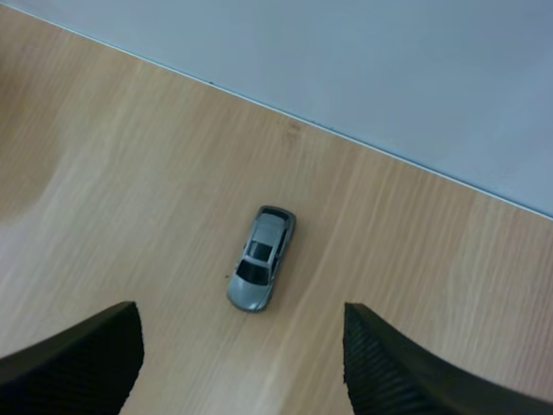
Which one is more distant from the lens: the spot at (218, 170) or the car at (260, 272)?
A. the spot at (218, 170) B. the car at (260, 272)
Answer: A
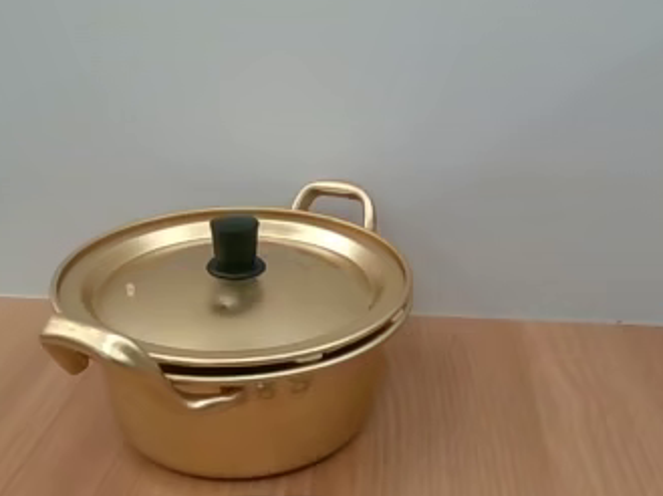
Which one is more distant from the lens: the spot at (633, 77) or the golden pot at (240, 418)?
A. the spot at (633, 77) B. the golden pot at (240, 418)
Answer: A
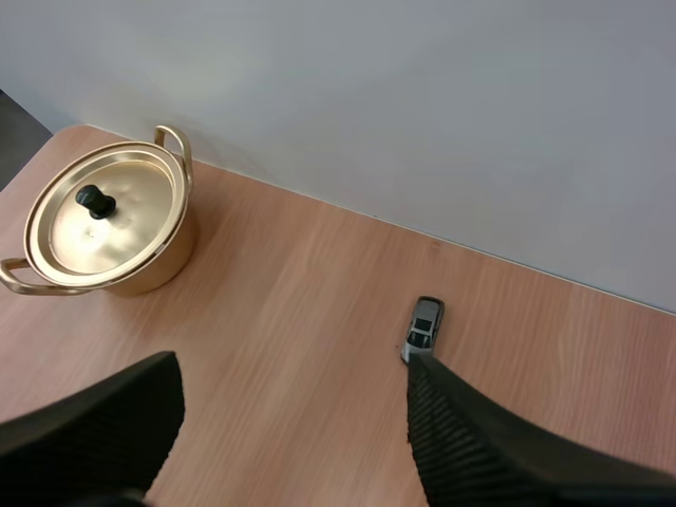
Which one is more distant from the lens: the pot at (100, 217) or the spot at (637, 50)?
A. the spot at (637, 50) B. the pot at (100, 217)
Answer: B
